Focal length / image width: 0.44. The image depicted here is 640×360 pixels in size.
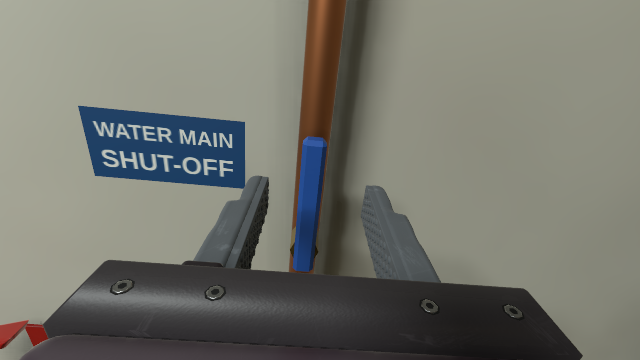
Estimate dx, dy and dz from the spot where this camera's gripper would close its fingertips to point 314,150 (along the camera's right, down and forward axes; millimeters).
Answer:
(-1, -28, 25)

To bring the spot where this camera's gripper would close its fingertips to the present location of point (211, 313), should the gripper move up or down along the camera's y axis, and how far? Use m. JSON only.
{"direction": "down", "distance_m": 0.019}

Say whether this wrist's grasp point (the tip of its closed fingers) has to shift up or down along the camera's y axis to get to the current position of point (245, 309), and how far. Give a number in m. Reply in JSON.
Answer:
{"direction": "down", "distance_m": 0.019}

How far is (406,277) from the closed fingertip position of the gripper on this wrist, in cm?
7.7

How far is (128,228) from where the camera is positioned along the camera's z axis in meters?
0.320

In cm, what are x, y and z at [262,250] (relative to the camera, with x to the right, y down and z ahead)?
(-6.6, 8.1, 33.4)

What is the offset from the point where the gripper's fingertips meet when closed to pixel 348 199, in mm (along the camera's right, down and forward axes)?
(32, 11, 143)

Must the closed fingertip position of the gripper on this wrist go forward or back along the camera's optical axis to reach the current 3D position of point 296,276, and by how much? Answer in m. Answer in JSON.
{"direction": "back", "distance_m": 0.089}

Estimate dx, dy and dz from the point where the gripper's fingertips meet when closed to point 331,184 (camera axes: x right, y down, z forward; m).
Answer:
(0.014, -0.005, 0.136)

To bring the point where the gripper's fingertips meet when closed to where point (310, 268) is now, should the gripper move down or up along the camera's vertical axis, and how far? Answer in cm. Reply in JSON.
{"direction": "down", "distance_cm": 6.1}

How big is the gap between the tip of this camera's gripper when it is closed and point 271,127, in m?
0.132

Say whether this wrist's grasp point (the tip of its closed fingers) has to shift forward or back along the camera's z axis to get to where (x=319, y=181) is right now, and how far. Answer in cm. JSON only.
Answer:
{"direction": "forward", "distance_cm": 3.5}

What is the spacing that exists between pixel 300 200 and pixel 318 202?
13mm

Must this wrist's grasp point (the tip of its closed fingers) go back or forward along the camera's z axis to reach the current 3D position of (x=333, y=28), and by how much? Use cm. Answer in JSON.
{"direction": "forward", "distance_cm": 3.0}

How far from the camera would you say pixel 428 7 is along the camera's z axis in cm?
23.4

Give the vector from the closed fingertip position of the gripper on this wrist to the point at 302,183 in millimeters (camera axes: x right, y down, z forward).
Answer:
(-10, -7, 36)

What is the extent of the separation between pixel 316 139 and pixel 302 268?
10.5 cm

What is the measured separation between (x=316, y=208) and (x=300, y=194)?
16 millimetres

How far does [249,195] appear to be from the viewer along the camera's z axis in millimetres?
136

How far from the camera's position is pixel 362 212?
0.164 metres
